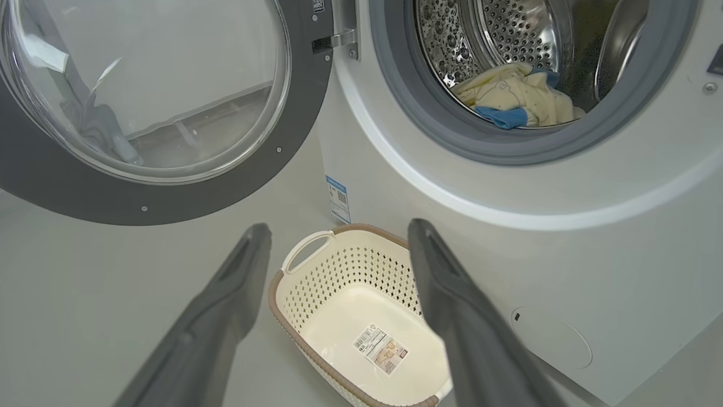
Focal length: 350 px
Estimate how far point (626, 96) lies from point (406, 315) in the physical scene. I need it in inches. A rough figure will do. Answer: Close to 17 inches.
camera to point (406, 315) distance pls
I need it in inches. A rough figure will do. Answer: Somewhere near 24 inches.
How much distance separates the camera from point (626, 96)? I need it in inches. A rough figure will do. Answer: Depth: 11 inches.
